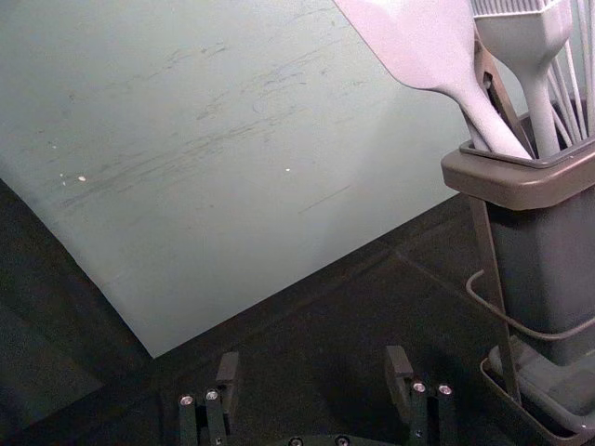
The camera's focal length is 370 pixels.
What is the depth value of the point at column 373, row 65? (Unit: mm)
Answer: roughly 693 mm
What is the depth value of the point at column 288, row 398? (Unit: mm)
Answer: roughly 303 mm
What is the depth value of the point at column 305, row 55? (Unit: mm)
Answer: roughly 645 mm
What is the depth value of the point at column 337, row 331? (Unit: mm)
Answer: roughly 343 mm
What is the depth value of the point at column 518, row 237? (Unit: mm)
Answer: roughly 169 mm
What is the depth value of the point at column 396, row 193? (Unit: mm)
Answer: roughly 797 mm
